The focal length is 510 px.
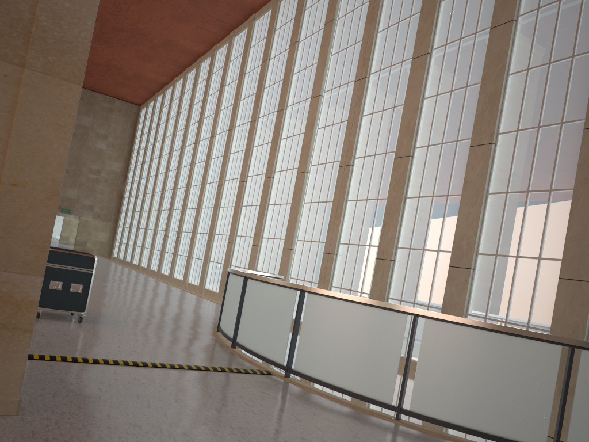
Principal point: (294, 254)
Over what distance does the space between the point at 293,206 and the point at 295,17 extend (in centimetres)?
1064

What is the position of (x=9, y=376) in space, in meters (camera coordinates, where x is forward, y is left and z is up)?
(5.25, 2.94, -1.26)

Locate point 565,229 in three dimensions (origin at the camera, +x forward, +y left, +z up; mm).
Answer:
(11895, -6324, 585)

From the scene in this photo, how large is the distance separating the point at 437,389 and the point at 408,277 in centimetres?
864

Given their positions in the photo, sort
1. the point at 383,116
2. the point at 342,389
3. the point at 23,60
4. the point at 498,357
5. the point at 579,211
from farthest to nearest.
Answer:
the point at 383,116, the point at 579,211, the point at 342,389, the point at 498,357, the point at 23,60

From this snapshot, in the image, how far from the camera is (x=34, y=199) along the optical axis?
5262mm

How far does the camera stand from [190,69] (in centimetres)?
4230

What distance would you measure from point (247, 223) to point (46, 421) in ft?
73.2

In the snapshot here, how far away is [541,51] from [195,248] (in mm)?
24808

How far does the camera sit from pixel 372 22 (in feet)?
66.0

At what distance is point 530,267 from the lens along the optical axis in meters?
12.5

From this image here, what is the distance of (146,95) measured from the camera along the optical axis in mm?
53343

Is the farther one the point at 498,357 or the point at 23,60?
the point at 498,357

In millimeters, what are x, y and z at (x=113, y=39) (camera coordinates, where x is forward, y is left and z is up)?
(40017, 14222, 16846)

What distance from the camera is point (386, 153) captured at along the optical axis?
18.1 meters

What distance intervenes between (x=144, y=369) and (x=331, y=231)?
41.8 feet

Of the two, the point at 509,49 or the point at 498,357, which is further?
the point at 509,49

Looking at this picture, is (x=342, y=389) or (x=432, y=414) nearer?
(x=432, y=414)

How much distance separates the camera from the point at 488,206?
13896mm

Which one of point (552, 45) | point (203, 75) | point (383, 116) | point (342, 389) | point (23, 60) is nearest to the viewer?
point (23, 60)

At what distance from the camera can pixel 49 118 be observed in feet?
17.3

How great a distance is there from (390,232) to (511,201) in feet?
14.7

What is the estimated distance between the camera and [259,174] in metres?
27.1
